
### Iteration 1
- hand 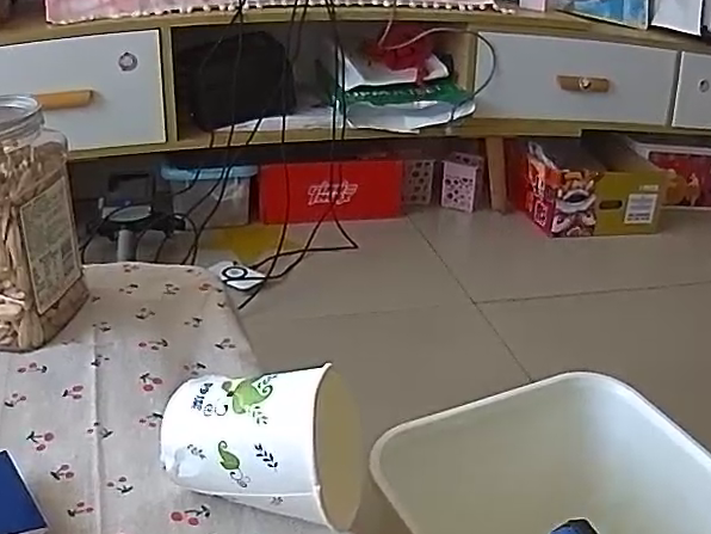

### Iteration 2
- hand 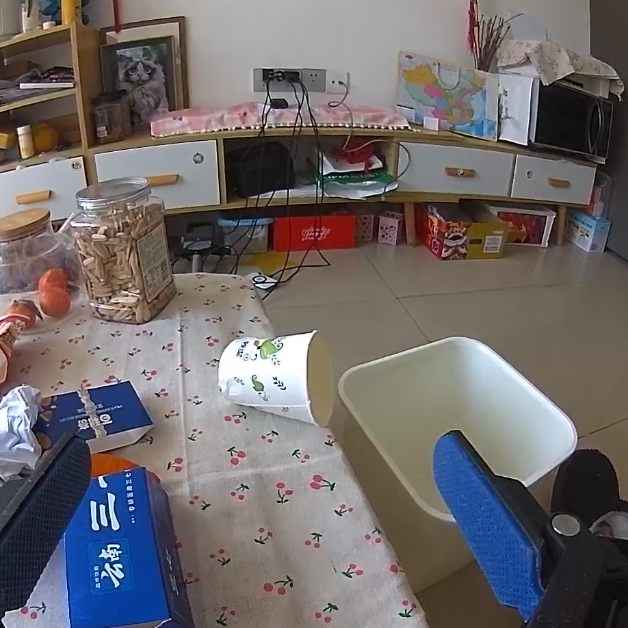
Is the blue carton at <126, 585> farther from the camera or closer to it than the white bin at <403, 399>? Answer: closer
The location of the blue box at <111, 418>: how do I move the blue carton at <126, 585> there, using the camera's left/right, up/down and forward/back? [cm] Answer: left by 5.0cm / up by 5.9cm / forward by 13.3cm
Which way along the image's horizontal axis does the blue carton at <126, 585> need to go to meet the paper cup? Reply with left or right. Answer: right
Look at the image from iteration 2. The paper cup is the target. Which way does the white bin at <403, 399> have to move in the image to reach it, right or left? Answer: left
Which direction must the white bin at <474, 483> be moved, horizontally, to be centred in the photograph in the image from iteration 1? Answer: left
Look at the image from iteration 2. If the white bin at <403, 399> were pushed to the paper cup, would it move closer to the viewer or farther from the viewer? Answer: closer
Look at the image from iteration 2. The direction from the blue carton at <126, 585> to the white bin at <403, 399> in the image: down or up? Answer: up
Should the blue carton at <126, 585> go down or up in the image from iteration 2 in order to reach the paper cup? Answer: up
